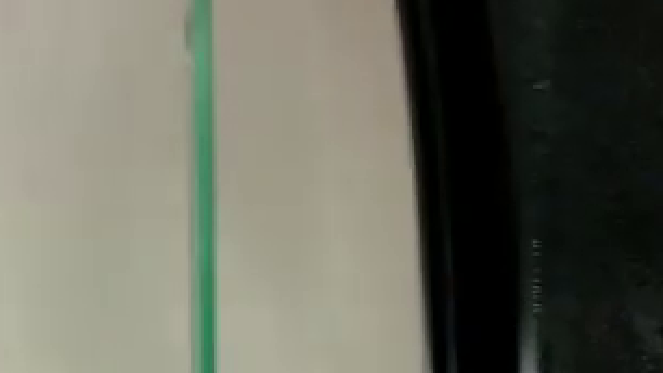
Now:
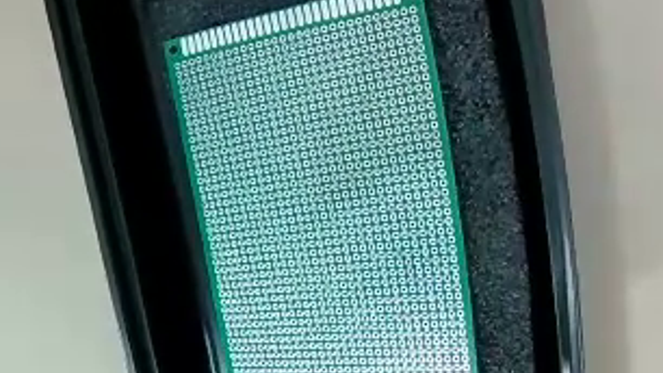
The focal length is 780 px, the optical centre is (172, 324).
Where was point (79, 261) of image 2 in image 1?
[390, 239]
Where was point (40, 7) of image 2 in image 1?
out of view
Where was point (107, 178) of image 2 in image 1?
[437, 152]
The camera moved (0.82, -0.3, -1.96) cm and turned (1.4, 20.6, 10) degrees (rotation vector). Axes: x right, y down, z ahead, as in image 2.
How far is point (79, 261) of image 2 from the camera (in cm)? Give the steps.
Match in image 1: (390, 239)
Lens distortion: too large to triangulate
Depth by eye ≈ 27.8 cm
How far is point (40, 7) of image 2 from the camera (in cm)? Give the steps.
Match in image 1: out of view, so can't triangulate
Depth by eye ≈ 25.3 cm
